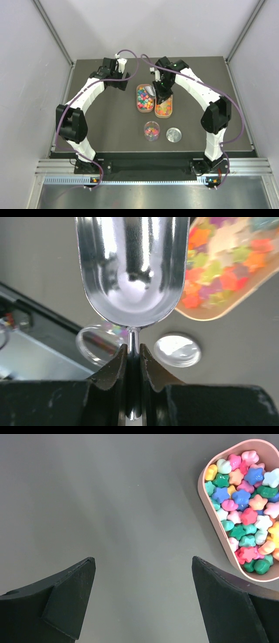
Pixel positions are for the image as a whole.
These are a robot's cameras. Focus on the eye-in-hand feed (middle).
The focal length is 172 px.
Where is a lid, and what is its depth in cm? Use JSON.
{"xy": [178, 349], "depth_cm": 34.3}
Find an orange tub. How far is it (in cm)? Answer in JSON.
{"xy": [226, 269], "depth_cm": 21.2}
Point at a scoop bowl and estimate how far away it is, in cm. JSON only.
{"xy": [131, 269], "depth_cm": 9.2}
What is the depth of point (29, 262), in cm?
33.4
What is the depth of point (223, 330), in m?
0.29
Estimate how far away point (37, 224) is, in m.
0.28
